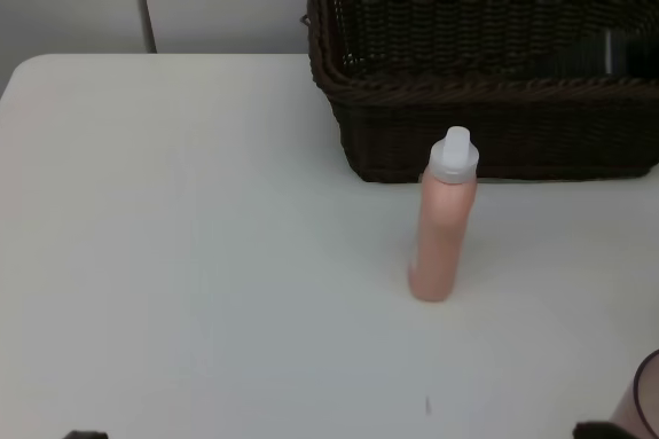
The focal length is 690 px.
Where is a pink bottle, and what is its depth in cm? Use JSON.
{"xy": [448, 178], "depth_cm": 39.3}
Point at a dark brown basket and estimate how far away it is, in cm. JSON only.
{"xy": [408, 69], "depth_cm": 62.3}
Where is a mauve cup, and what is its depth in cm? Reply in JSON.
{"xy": [650, 407], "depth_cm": 32.4}
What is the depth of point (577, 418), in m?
0.41
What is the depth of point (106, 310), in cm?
46.2
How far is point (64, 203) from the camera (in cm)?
52.8
